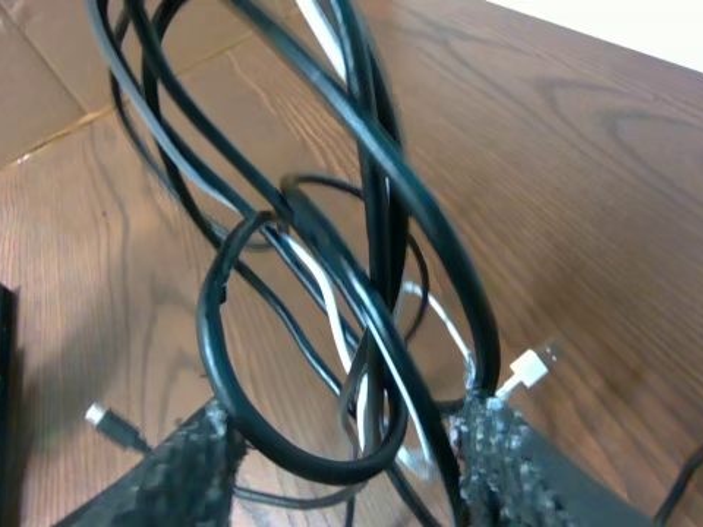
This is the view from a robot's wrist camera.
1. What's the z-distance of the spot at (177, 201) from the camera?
0.576 meters
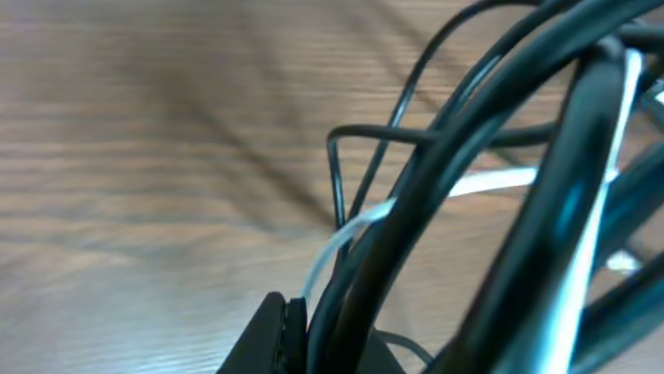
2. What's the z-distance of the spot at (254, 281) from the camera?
0.247 meters
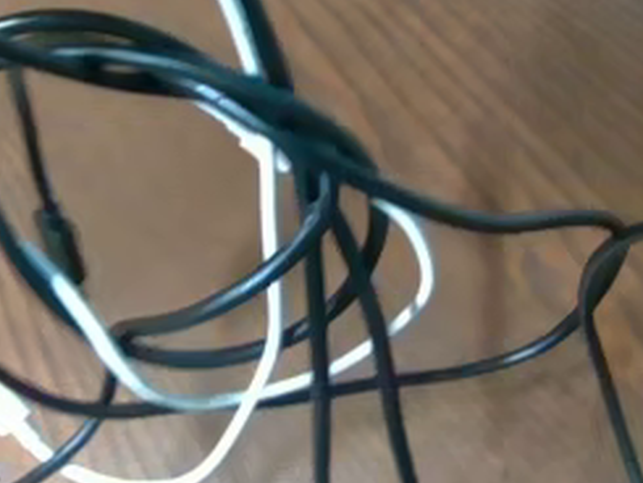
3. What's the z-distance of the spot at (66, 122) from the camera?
0.429 meters
